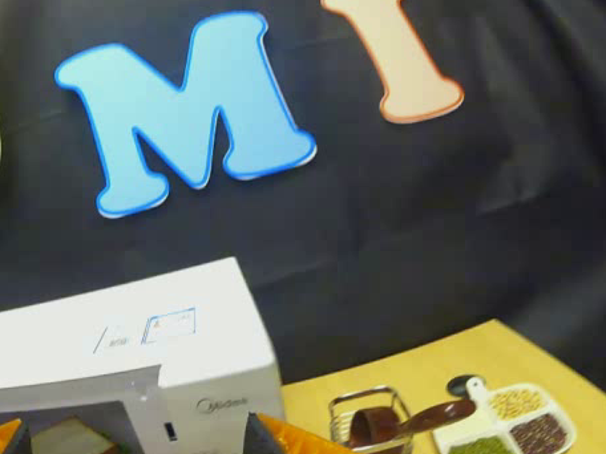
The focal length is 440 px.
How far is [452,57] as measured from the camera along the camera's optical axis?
645 millimetres

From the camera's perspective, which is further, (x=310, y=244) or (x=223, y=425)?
(x=310, y=244)

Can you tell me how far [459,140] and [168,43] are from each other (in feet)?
1.542

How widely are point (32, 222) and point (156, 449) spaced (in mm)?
421

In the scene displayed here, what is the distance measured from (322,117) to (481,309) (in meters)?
0.419

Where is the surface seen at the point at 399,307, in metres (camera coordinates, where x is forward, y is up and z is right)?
(0.616, -0.128, 0.151)

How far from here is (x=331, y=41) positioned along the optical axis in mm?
600

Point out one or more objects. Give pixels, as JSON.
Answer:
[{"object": "wire basket", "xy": [371, 422]}]

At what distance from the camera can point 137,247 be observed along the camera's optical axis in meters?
0.539

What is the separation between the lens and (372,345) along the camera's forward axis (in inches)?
23.93

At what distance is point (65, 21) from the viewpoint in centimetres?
50.2

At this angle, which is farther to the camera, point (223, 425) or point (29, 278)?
point (29, 278)

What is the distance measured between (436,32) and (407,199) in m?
0.337

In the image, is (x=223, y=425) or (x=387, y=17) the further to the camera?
(x=387, y=17)

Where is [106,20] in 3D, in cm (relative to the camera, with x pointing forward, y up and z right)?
(51.8, 36.1, -25.7)

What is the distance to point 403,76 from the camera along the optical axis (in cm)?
62.3

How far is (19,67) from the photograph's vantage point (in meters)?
0.486

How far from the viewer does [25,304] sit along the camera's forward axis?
1.637 ft
